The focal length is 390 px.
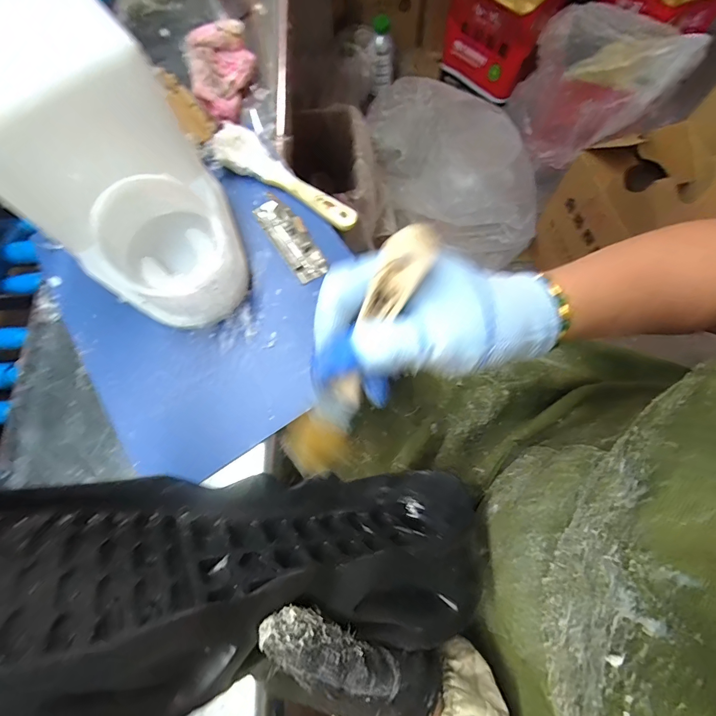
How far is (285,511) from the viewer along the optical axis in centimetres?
24.2

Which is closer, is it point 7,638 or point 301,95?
point 7,638

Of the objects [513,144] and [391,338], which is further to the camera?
[513,144]

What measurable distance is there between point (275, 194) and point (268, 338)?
0.158 metres

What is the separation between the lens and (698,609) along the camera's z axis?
5.20 inches

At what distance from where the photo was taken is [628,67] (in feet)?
3.066

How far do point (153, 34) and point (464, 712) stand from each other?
742 mm

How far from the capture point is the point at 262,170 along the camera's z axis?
391 millimetres

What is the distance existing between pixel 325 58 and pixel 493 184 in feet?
2.409

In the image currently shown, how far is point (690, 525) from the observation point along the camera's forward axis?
0.152 meters

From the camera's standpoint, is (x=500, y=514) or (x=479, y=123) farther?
(x=479, y=123)

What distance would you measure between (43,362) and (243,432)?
20.3 centimetres

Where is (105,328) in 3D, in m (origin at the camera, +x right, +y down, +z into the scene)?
(-0.231, -0.027, 0.356)

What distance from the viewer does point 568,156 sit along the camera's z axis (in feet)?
3.353

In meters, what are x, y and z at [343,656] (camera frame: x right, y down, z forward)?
(-0.006, 0.129, 0.168)

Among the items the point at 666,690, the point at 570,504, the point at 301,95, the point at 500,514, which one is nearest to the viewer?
the point at 666,690

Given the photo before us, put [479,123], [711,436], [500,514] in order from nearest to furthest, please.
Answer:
[711,436]
[500,514]
[479,123]

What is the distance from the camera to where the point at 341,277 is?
0.200 m

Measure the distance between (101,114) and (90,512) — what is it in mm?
249

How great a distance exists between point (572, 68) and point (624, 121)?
189 millimetres

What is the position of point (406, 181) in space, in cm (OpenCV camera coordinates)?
(14.0, -51.3, 112.6)

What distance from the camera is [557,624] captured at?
212 mm

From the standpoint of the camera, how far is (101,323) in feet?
1.170
